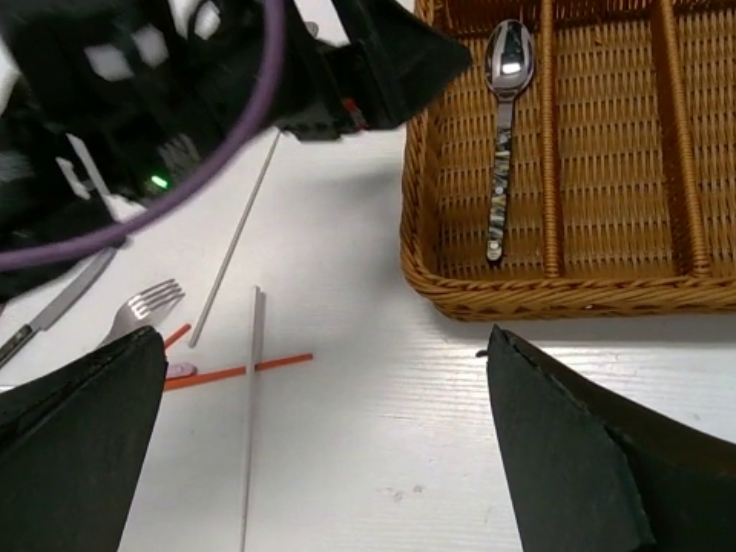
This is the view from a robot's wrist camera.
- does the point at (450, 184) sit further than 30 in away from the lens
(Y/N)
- N
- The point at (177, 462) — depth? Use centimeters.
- 48.0 cm
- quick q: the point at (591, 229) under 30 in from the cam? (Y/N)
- Y
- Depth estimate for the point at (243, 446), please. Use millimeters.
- 470 mm
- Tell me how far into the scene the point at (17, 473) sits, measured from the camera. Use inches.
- 3.2 in
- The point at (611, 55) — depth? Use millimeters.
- 498 mm
